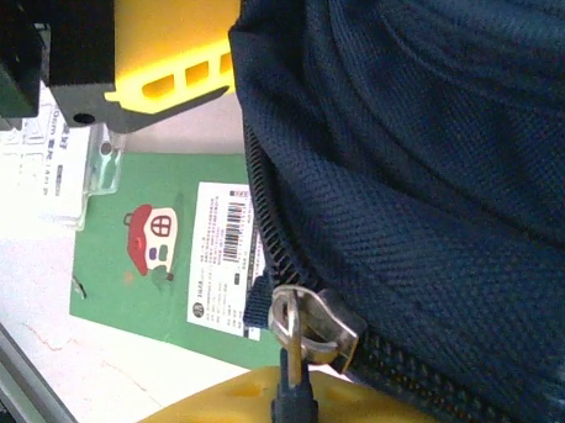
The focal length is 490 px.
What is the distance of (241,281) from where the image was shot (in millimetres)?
204

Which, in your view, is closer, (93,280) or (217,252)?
(217,252)

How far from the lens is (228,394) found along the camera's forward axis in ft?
0.257

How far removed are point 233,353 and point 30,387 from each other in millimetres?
195

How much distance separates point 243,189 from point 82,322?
0.153 meters

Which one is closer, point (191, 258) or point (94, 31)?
point (94, 31)

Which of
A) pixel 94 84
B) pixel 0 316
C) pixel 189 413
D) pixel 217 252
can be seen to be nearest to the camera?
pixel 189 413

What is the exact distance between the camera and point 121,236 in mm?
247

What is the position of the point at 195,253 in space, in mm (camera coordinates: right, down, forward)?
(-39, 19, 219)

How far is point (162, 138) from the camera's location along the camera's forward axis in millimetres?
255

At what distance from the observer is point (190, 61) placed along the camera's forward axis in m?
0.125

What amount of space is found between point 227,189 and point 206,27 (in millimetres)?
93

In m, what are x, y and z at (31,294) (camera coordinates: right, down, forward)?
(-0.167, 0.055, 0.322)

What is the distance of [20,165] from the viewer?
1.004ft

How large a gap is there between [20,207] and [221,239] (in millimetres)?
164

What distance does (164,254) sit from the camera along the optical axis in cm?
23.0

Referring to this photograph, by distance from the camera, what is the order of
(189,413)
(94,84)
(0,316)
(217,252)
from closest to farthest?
1. (189,413)
2. (94,84)
3. (217,252)
4. (0,316)

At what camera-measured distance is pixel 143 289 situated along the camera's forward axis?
237 millimetres

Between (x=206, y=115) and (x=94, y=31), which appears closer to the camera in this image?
(x=94, y=31)

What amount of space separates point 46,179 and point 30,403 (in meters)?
0.153

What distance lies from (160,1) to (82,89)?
0.032m

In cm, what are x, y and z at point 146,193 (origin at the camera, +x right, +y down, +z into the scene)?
(-6.7, -0.9, 24.0)

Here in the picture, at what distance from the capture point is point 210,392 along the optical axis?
0.078 metres
